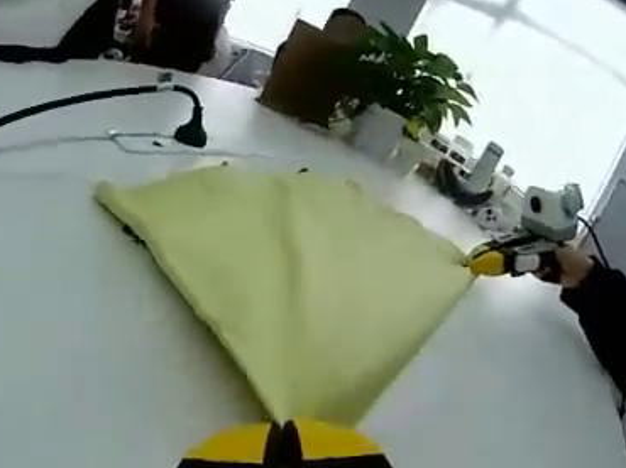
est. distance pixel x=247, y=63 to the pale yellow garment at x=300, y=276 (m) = 3.215
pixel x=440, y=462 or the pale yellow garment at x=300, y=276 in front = pixel x=440, y=462
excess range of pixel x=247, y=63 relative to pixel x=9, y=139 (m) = 2.745
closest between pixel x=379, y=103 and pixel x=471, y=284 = pixel x=471, y=284
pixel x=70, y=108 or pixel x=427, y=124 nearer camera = pixel x=70, y=108
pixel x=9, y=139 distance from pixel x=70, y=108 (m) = 0.128
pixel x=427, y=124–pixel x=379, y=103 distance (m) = 0.146
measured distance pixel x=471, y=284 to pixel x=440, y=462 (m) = 0.271
